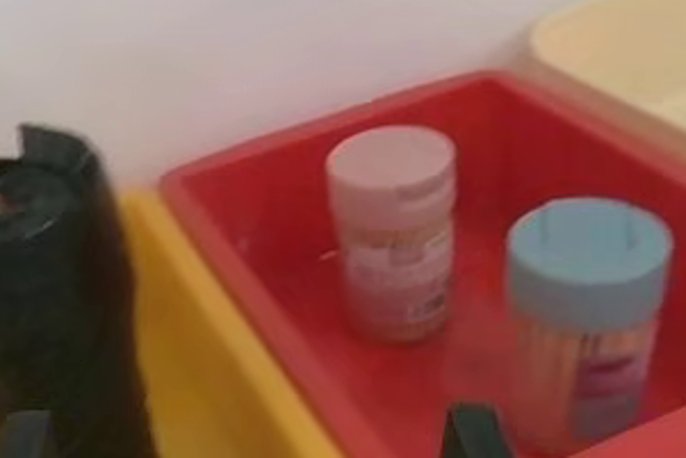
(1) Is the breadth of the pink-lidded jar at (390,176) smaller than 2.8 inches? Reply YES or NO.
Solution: YES
